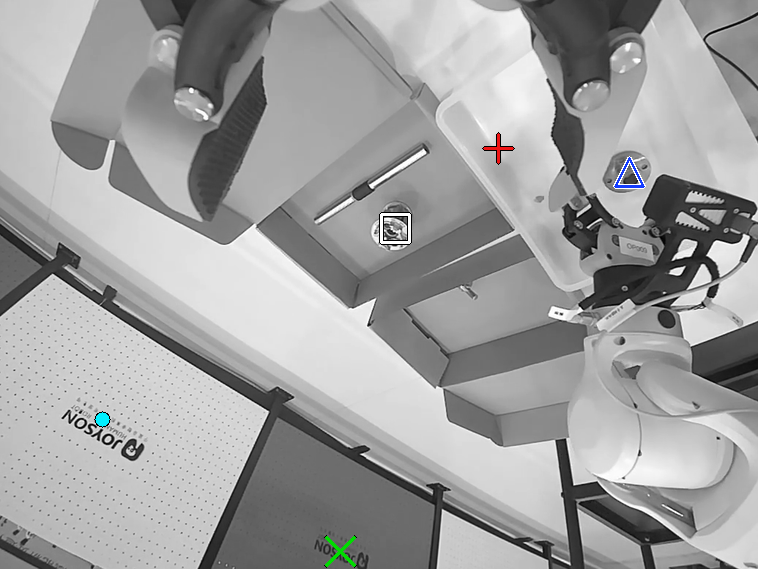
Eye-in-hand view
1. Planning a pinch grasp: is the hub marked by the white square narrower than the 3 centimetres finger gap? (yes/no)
no
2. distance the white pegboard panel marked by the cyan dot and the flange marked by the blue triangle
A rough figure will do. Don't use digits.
two hundred eight centimetres
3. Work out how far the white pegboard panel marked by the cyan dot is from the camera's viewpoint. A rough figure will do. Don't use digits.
one hundred fifty centimetres
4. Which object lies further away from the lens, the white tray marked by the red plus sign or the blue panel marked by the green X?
the blue panel
